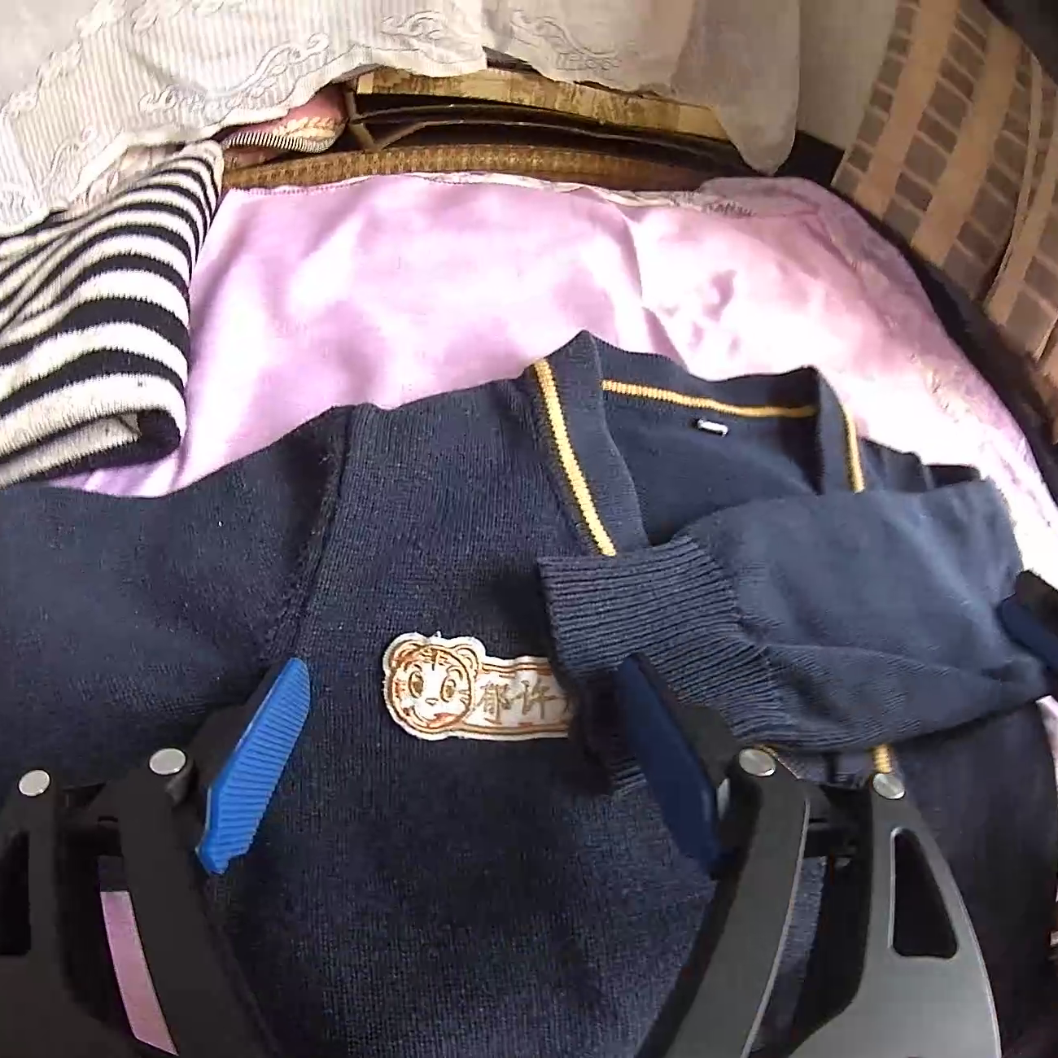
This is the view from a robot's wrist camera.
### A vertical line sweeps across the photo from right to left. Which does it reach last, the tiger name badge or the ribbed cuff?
The tiger name badge.

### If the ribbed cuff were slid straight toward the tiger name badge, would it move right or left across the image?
Left.

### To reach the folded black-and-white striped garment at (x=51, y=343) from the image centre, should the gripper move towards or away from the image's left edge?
Towards.

